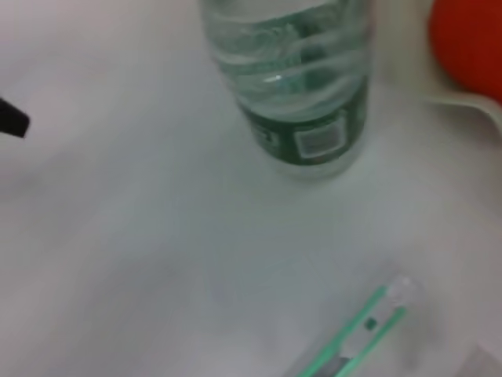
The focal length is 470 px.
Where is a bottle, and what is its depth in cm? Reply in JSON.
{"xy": [303, 86], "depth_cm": 16.2}
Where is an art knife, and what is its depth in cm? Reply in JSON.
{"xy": [356, 334], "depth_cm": 22.9}
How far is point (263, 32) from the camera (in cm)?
14.4
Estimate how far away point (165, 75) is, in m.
0.291
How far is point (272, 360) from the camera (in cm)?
23.2
